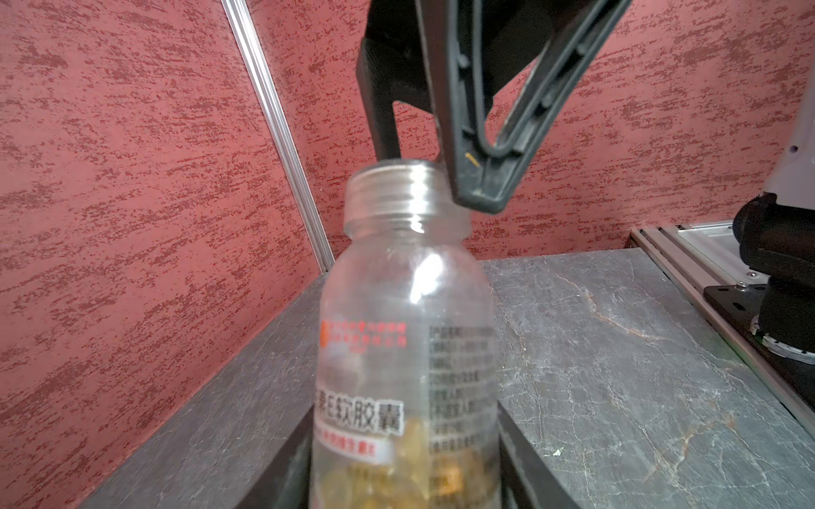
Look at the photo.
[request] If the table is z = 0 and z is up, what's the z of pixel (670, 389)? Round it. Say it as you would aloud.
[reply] zero centimetres
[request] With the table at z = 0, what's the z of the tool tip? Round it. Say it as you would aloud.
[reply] twenty centimetres
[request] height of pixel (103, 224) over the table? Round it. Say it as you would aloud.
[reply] twenty-seven centimetres
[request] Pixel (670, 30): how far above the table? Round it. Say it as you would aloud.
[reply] thirty-one centimetres
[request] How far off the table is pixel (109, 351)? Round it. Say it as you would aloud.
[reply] twelve centimetres
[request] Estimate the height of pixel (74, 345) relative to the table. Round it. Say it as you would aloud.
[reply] fifteen centimetres
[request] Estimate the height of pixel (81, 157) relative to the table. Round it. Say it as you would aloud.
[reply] thirty-five centimetres
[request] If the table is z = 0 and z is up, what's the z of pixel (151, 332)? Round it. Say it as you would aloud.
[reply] eleven centimetres
